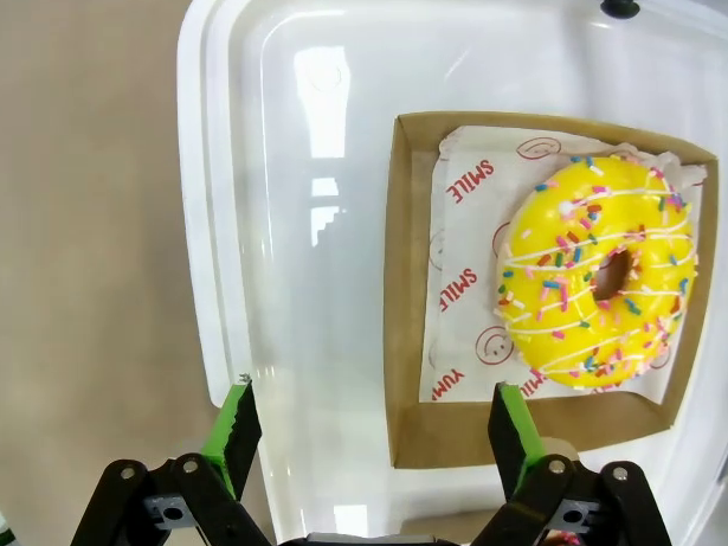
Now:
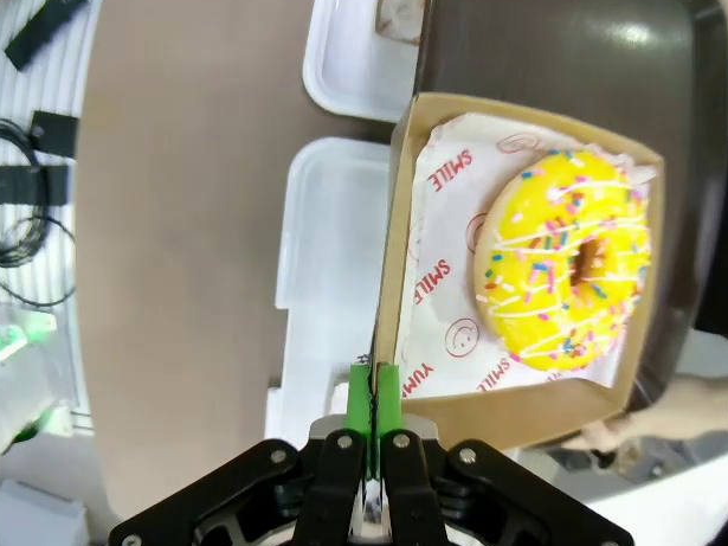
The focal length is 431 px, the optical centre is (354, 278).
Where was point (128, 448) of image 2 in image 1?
out of view
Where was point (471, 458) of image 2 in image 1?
on the gripper
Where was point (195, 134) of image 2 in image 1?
[27, 51]
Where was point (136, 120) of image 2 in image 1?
out of view
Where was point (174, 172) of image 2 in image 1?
[1, 135]
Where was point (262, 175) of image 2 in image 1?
[146, 88]
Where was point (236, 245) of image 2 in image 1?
[118, 263]
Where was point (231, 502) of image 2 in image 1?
on the gripper
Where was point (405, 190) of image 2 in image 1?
moved
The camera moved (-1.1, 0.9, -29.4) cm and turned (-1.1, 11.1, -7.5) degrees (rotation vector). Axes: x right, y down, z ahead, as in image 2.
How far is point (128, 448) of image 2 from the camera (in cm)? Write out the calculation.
Same point in image 1: out of view, so can't triangulate
Depth by eye ~ 49.1 cm
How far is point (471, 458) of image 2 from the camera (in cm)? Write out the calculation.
Same point in image 1: it moves with the camera, so can't triangulate
Depth by eye ~ 9.7 cm
